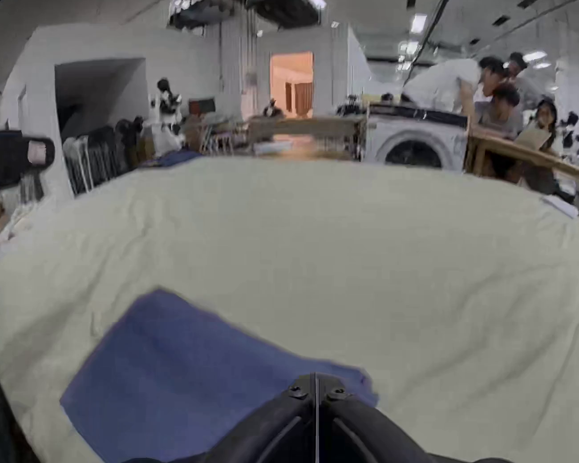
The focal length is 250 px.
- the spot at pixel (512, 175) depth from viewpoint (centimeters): 153.6
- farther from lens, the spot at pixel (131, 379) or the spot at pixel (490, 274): spot at pixel (490, 274)
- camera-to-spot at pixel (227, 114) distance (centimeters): 581.7
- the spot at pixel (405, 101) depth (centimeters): 168.3
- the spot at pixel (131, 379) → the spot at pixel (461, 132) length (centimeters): 160.4
